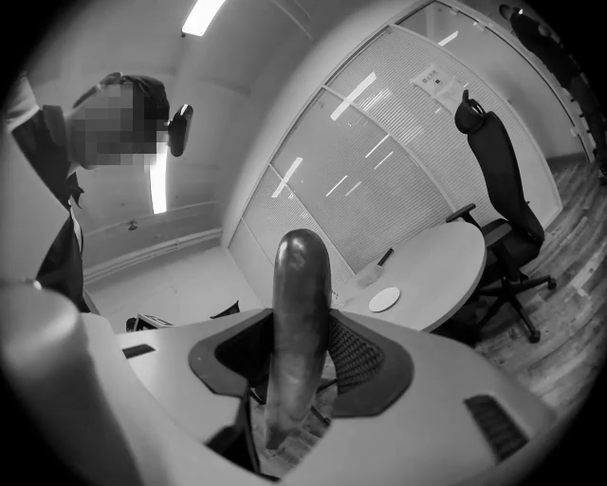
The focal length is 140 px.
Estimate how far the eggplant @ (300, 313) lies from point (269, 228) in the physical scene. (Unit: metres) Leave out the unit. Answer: 2.01
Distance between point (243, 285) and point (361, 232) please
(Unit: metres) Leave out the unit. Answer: 2.54
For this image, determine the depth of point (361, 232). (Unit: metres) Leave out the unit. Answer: 1.31
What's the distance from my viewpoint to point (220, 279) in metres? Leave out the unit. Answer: 2.61
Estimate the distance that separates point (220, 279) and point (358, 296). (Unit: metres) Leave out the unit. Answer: 2.74
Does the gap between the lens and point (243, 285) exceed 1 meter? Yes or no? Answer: yes
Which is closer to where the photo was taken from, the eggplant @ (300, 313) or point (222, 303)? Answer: eggplant @ (300, 313)
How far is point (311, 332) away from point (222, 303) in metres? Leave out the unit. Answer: 3.00
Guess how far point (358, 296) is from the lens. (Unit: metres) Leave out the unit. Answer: 0.80
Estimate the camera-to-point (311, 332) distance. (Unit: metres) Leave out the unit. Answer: 0.08
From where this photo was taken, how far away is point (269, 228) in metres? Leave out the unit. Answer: 2.01
